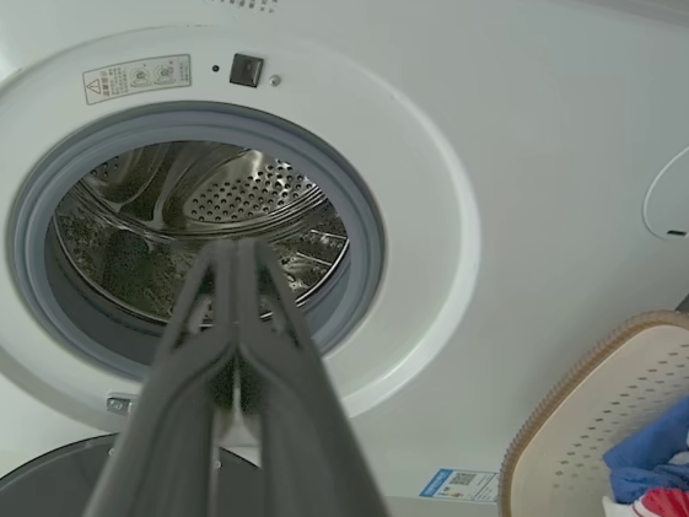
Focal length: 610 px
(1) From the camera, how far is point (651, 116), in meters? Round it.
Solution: 0.49
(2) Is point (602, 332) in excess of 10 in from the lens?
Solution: yes
